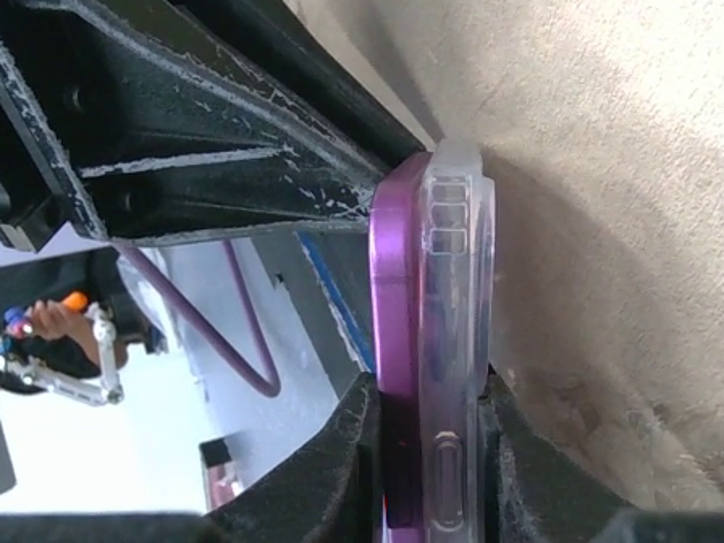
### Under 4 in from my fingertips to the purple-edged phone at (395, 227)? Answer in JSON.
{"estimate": true}

